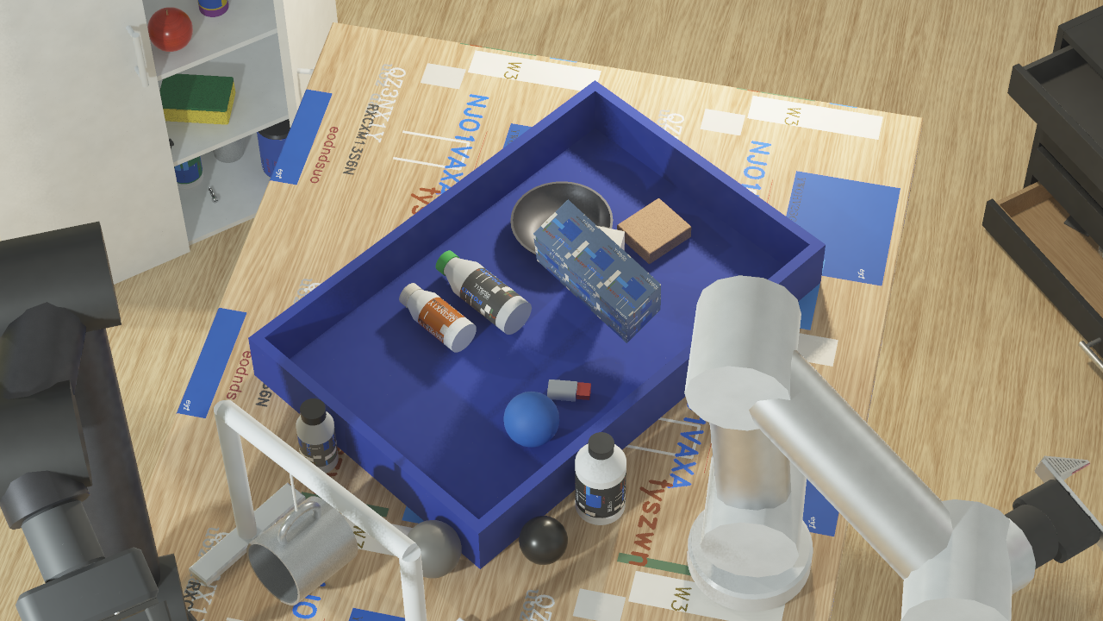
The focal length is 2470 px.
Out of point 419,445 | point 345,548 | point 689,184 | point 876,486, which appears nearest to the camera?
point 876,486

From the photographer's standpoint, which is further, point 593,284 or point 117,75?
point 117,75

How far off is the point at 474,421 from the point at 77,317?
0.706 m

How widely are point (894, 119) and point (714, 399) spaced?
2.907 feet

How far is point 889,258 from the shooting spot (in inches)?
123.97

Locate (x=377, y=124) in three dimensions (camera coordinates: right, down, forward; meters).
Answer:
(-0.233, -0.248, 3.297)

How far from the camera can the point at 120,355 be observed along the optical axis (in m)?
3.970

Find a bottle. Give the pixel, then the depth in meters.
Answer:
[600,480], 2.831 meters

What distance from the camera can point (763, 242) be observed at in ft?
10.315

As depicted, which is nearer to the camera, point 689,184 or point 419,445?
point 419,445

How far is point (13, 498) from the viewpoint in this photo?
91.88 inches

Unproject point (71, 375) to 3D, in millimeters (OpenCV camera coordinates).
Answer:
(-464, 63, 2390)

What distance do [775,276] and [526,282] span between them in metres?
0.320

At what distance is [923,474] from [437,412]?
1092mm

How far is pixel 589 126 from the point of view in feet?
10.741

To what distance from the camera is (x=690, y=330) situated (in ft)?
10.088

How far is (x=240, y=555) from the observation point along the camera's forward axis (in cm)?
287.2

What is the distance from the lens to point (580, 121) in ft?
10.653
